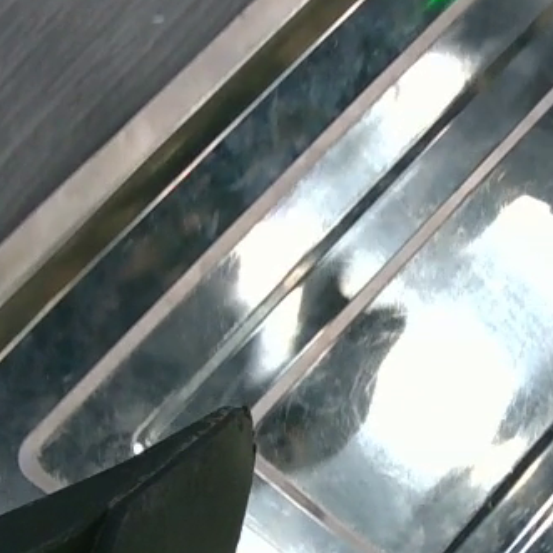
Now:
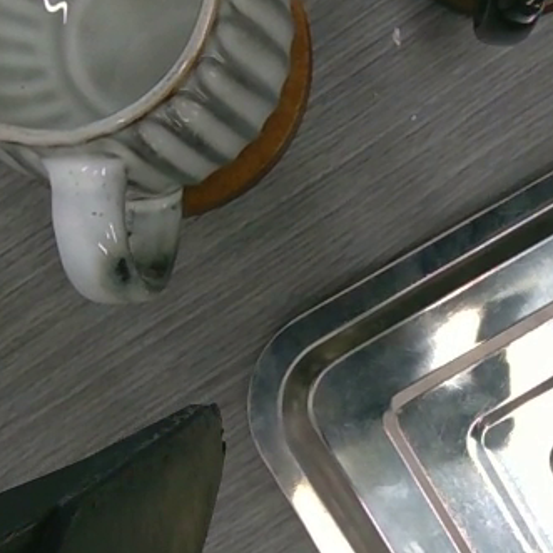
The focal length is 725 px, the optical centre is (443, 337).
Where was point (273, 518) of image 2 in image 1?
out of view
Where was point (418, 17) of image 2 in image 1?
out of view
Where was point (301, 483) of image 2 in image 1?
out of view
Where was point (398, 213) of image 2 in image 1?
out of view
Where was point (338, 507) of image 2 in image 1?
out of view
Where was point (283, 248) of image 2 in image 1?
out of view
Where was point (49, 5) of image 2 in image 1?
out of view
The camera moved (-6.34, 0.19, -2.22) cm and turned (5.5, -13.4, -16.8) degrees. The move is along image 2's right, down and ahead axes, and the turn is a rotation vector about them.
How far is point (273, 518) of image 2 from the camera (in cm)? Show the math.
In image 1: out of view, so can't triangulate
Estimated depth ~ 25.9 cm
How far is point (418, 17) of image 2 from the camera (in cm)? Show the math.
In image 1: out of view, so can't triangulate
Estimated depth ~ 25.0 cm
